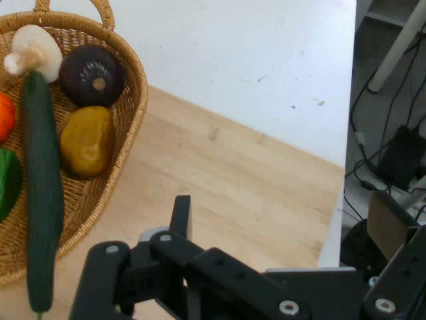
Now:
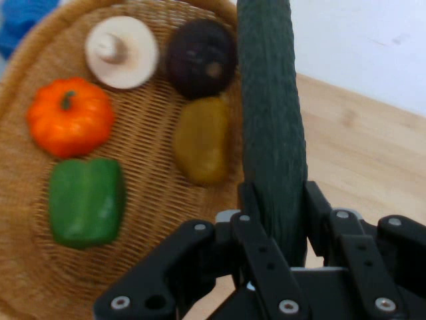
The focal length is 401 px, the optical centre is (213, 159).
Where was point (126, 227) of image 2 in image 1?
[16, 209]
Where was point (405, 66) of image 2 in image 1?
[262, 99]
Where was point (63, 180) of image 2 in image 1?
out of view
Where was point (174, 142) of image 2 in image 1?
[60, 138]
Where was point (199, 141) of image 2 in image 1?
[82, 139]
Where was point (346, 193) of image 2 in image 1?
[205, 190]
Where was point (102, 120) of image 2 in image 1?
[2, 119]
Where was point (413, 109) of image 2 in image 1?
[264, 131]
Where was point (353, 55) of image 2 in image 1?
[224, 87]
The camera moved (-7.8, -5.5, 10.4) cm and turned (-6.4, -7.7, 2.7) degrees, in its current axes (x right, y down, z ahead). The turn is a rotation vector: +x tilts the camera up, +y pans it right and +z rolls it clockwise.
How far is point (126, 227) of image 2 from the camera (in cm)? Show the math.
Match in image 1: (16, 209)
Lens distortion: small
Corrected for the turn = (16, 209) rotated by (6.4, 7.7, -2.7) degrees = (82, 170)
Shift in y = 170 − 227 = -57 px
Pixels from centre = 170 − 159 = 11 px
Depth = (focal length × move down − pixels from centre × move ahead) ÷ shift = (401 × (-5.5) − 11 × 10.4) ÷ (-57) = (-2205.5 − 114.4) ÷ (-57) = -2319.9 ÷ (-57) = 40.7 cm
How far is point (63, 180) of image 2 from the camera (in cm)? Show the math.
Match in image 1: out of view, so can't triangulate
Estimated depth ≈ 35.7 cm
